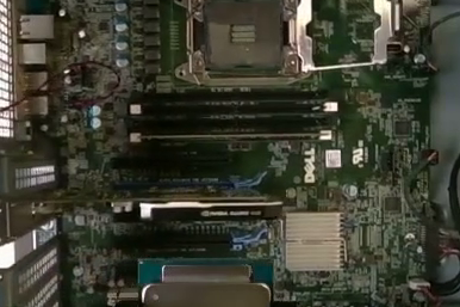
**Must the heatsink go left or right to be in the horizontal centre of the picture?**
Left.

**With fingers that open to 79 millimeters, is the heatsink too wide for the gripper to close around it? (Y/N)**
N.

